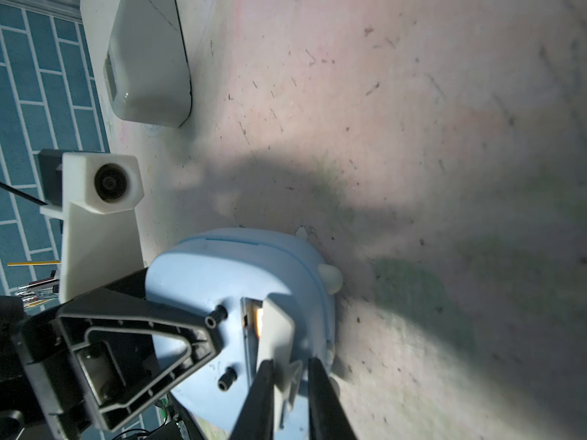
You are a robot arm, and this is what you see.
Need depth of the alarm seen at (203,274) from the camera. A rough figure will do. Approximately 11 centimetres.
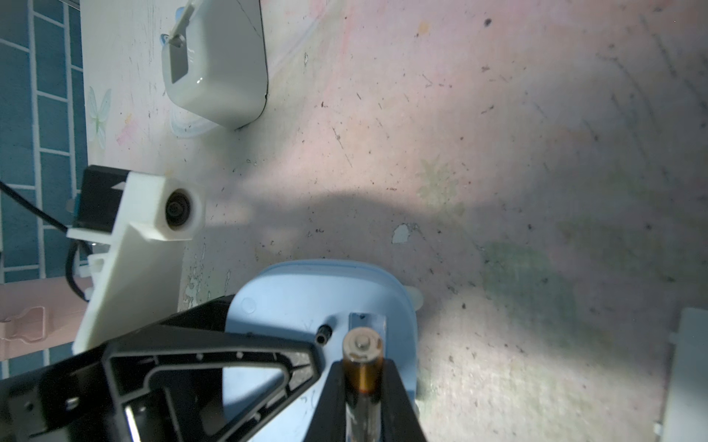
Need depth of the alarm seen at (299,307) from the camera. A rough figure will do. Approximately 11 centimetres.
